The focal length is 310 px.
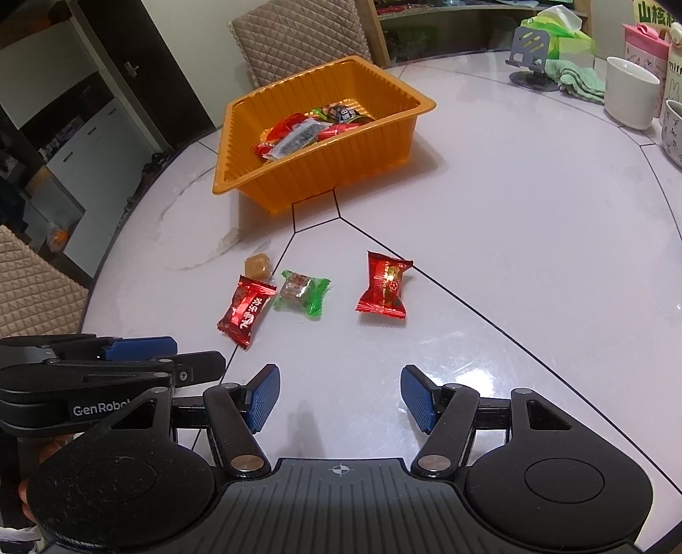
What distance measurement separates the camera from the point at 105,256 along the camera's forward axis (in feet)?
1.398

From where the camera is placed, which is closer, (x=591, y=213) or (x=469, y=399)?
(x=469, y=399)

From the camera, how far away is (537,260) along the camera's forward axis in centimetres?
20.8

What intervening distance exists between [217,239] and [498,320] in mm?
289

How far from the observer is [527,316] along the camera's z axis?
0.622ft

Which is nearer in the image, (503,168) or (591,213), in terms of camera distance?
(591,213)

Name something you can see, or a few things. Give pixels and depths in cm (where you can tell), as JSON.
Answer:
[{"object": "green-wrapped candy", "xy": [302, 291], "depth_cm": 23.4}, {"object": "dark red candy", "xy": [246, 308], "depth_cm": 24.2}, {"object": "bright red packet", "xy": [384, 284], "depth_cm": 21.3}, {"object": "clear-wrapped brown cube", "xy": [258, 266]}, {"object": "phone stand", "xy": [531, 51]}, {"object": "white mug", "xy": [630, 91]}]

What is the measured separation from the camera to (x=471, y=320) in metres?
0.201

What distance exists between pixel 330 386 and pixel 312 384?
1.4 centimetres

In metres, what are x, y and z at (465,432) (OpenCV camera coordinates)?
(0.030, 0.033, 0.068)

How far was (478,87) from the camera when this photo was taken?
0.373 m

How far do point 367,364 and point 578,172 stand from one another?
28.1 cm

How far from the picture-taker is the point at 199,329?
269mm

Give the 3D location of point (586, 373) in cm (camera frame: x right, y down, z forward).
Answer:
(15.8, 5.0, 15.6)

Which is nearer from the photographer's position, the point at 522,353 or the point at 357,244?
the point at 522,353

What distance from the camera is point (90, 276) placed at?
5.398ft

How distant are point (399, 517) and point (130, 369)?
13.4cm

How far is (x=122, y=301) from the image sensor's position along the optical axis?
337mm
